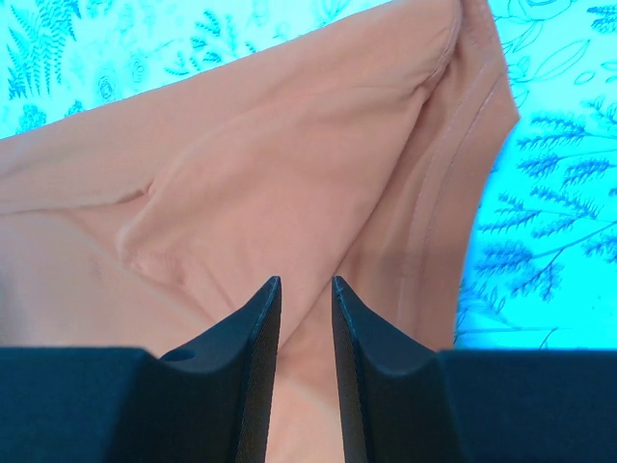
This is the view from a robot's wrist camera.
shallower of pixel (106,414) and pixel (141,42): pixel (106,414)
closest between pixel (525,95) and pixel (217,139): pixel (525,95)
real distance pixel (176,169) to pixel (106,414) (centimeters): 23.4
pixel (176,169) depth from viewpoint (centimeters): 24.6
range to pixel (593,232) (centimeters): 15.3
